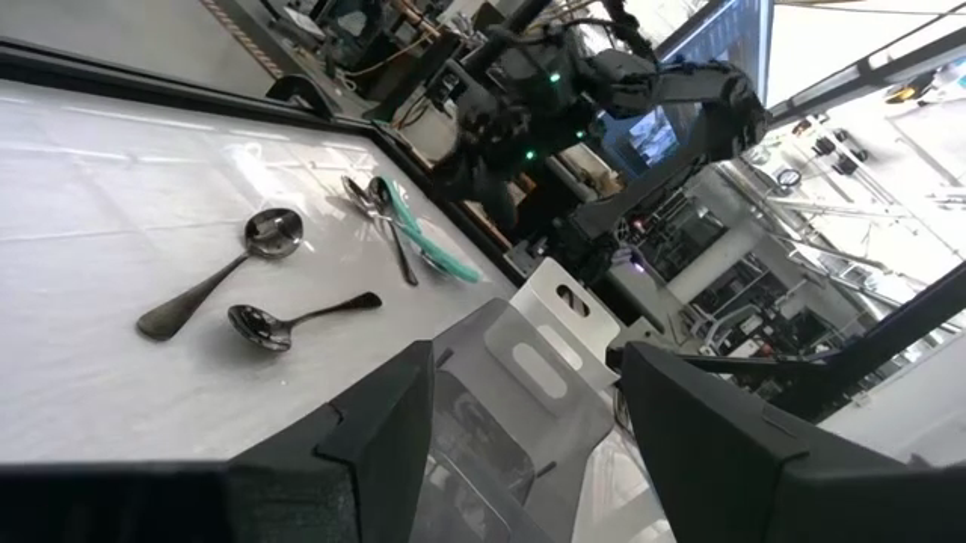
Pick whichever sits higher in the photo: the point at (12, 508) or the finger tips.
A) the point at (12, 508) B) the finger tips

B

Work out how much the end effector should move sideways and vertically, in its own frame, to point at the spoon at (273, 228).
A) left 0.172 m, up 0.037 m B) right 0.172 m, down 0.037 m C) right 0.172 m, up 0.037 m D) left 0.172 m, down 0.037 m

D

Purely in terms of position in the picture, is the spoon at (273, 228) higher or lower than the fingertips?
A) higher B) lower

A

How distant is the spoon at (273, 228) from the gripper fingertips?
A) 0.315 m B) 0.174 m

A

